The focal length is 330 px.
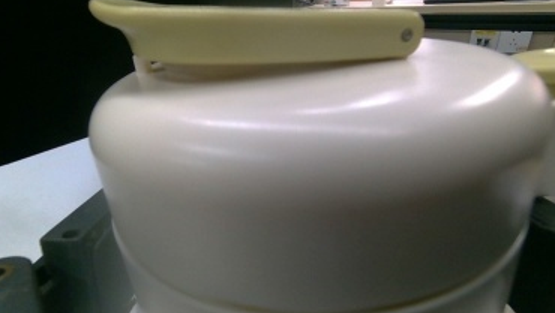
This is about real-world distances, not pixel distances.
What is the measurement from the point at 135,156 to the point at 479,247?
2.13 inches

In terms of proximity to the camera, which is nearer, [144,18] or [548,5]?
[144,18]

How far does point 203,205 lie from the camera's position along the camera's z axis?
0.043 m

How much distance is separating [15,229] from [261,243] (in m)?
0.297

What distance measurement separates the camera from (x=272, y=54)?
5.2 centimetres

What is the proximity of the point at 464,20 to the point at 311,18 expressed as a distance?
53.08 inches

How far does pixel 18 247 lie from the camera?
0.236 meters

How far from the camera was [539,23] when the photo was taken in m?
1.027

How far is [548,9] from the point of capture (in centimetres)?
104.9

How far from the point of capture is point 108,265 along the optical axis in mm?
67

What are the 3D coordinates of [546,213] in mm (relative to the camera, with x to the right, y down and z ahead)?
(57, 12, 69)

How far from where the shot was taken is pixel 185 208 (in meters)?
0.044

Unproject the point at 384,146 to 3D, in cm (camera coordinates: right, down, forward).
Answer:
(1.4, -0.1, 4.2)

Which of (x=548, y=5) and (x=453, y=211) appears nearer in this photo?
(x=453, y=211)

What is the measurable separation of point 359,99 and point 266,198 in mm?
20

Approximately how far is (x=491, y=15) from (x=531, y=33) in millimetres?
143

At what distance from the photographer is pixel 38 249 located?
232 mm

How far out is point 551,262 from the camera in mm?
65

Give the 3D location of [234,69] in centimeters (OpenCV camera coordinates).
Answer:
(-0.7, -1.5, 5.6)

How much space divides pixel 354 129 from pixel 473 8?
148.0 centimetres
